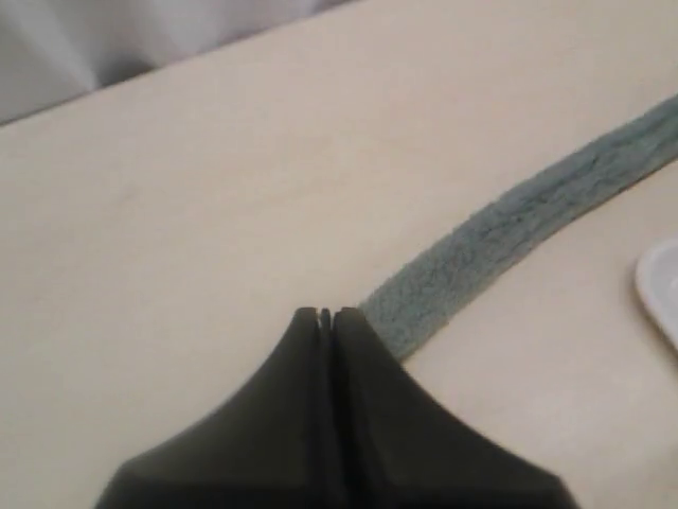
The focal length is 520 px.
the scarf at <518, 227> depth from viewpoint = 289 mm
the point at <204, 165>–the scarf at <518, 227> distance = 208 mm
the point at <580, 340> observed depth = 266 mm
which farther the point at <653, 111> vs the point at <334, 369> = The point at <653, 111>
